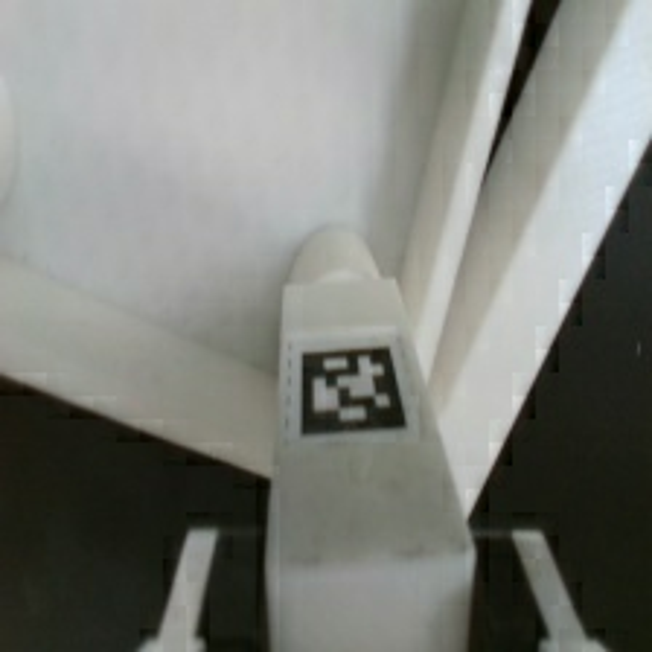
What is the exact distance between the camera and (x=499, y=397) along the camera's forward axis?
5.53 inches

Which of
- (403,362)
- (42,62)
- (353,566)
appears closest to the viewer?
(353,566)

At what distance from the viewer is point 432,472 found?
0.245 ft

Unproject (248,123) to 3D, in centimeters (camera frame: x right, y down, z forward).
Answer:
(-2.5, -3.5, 14.3)

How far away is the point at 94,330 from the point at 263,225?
0.06 metres

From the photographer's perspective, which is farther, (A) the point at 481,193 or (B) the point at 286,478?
(A) the point at 481,193

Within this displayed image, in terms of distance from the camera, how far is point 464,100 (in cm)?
12.9

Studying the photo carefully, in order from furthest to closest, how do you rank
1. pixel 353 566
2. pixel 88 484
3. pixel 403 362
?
pixel 88 484 → pixel 403 362 → pixel 353 566

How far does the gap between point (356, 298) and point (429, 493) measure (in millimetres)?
39

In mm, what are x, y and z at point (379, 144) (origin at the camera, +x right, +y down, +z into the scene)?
(16, -32, 148)

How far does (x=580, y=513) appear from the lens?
0.19m

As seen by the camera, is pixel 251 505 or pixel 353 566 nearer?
pixel 353 566

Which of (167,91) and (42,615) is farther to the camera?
(42,615)

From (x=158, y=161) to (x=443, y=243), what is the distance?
0.09 meters

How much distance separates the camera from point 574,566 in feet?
0.64

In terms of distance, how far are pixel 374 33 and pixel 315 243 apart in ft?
0.13

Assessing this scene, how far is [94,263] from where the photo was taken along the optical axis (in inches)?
5.86

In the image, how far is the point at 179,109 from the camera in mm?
140

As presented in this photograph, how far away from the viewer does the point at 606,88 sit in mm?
122

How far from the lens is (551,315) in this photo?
0.443 feet

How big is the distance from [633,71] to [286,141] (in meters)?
0.10

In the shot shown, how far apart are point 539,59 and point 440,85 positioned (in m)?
0.03

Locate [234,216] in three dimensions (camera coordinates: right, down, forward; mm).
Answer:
(-31, -19, 149)
